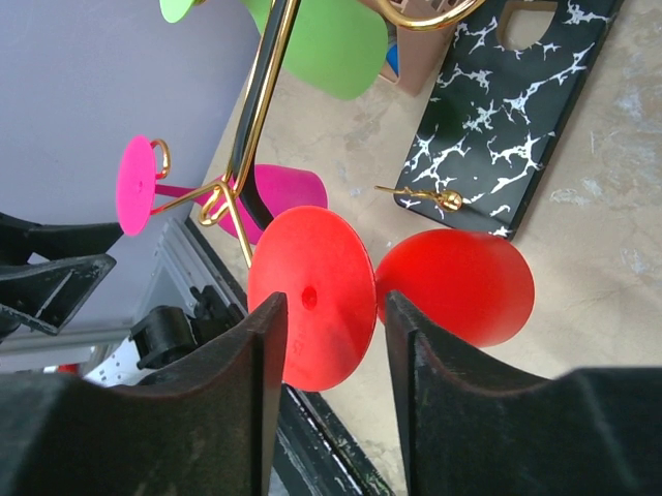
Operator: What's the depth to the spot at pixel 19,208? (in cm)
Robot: Maybe 64.0 centimetres.
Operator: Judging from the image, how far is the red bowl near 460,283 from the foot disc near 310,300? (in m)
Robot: Estimated: 0.091 metres.
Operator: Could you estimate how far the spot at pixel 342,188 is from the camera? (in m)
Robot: Approximately 0.541 metres.
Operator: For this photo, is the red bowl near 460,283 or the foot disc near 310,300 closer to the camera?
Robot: The foot disc is in front.
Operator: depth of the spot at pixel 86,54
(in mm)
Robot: The spot at pixel 86,54 sits about 572 millimetres away.
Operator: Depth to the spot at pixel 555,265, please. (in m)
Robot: 0.372 metres.
